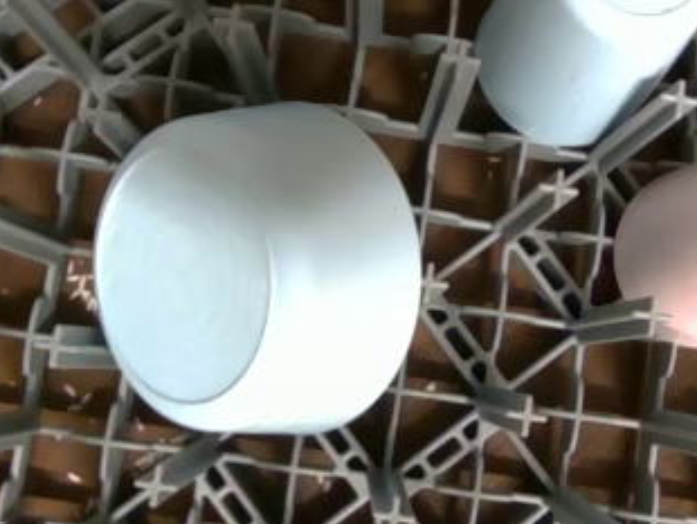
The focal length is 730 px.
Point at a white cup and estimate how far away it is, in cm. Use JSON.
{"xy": [257, 239], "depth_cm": 20.6}
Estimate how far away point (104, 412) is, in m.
0.313
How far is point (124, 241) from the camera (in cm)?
23.6
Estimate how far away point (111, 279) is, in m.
0.241
